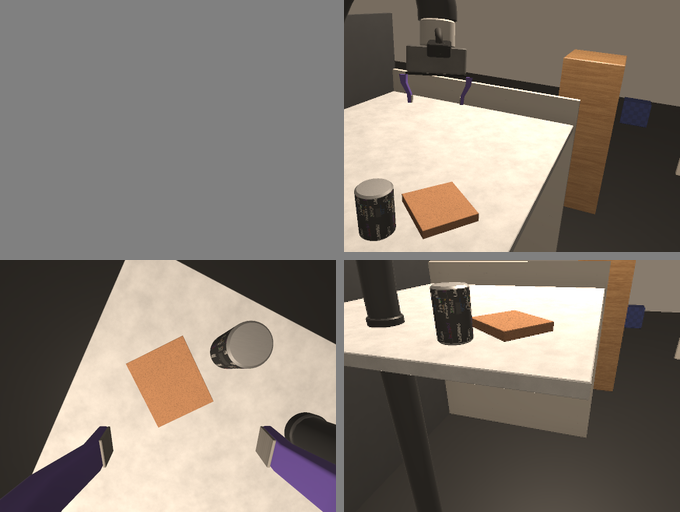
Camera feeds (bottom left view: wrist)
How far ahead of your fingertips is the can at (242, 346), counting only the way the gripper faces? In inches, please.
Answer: 6.7 in in the pointing direction.
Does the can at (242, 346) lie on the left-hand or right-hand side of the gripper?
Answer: Confirmed: right.
